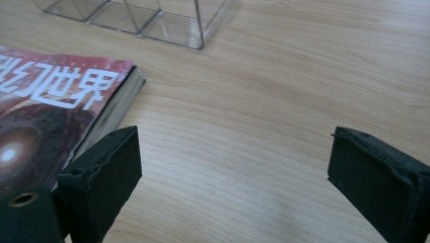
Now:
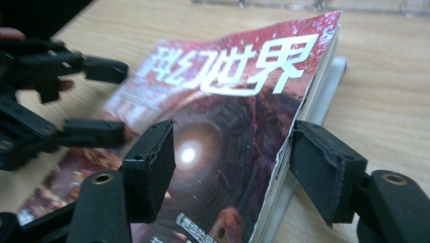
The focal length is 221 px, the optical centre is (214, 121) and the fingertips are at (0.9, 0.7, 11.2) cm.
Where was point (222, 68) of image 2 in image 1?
[54, 81]
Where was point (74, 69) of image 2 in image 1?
out of view
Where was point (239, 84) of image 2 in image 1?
[64, 98]
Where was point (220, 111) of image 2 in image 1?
[44, 118]
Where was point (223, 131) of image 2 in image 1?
[43, 134]
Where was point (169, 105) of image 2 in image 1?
out of view
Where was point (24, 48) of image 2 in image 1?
out of view
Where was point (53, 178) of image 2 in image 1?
out of view
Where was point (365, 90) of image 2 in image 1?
[151, 97]
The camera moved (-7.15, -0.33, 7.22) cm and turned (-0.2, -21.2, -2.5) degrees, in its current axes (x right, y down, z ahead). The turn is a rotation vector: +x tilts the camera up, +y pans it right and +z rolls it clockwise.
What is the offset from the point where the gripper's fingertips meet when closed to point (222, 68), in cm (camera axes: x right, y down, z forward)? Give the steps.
Match in image 1: (54, 81)
Lens distortion: small
Corrected for the turn = (54, 81) rotated by (0.2, 21.2, 2.5) degrees = (157, 83)
Parallax in x = 157 - 222 = -65 px
Pixels from centre = 157 - 214 = -57 px
Depth = (focal length · move right - pixels from centre · move ahead) / parallax = (221 · (-7.15) - (-57) · 7.22) / (-65) = (-1580.15 - (-411.54)) / (-65) = -1168.61 / (-65) = 18.0 cm
Right of the camera = (x - centre x) · depth / focal length = (222 - 214) · 18.0 / 221 = 0.7 cm
Down from the camera = (y - centre y) · depth / focal length = (68 - 121) · 18.0 / 221 = -4.3 cm
From the fingertips = (right, down, depth) - fingertips = (0.7, -4.3, 18.0) - (0.9, 0.7, 11.2) = (-0.2, -5.0, 6.8) cm
Would the fingertips close on that exact spot? no
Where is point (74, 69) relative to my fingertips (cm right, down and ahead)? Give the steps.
Match in image 1: out of view, so can't triangulate
Depth ≈ 20.5 cm
Right of the camera = (x - centre x) · depth / focal length = (74 - 214) · 20.5 / 221 = -13.0 cm
Down from the camera = (y - centre y) · depth / focal length = (69 - 121) · 20.5 / 221 = -4.8 cm
From the fingertips = (right, down, depth) - fingertips = (-13.0, -4.8, 20.5) - (0.9, 0.7, 11.2) = (-13.9, -5.5, 9.3) cm
Would the fingertips close on that exact spot? no
